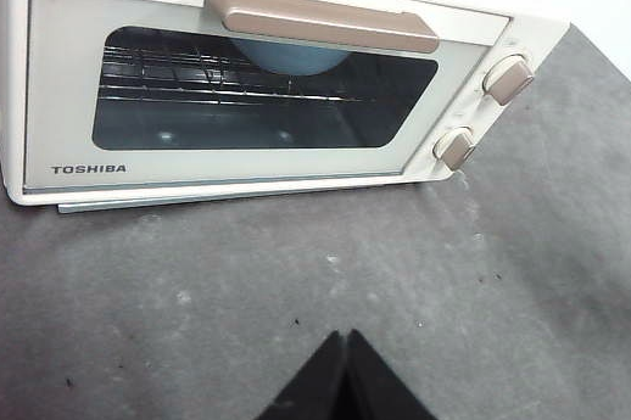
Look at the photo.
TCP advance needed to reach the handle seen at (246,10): 16.9 cm
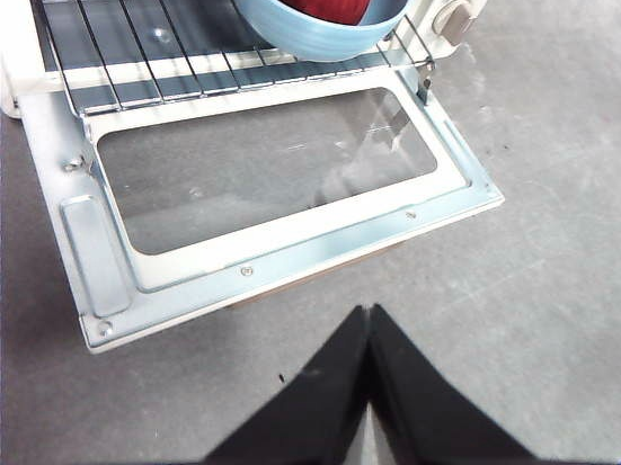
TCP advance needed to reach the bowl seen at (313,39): 22.0 cm
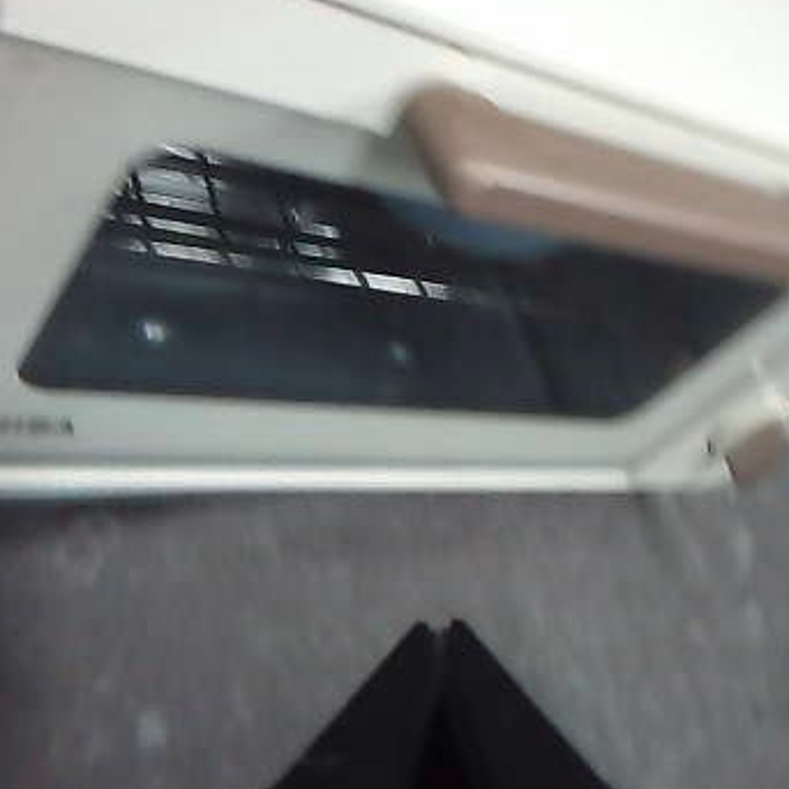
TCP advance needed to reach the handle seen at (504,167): 9.2 cm
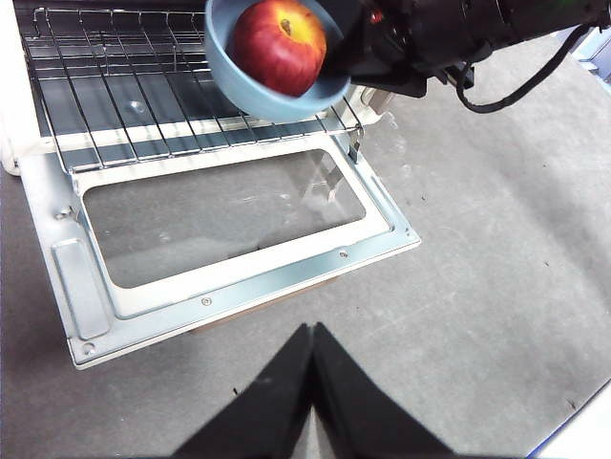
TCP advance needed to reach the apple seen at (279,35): 21.8 cm
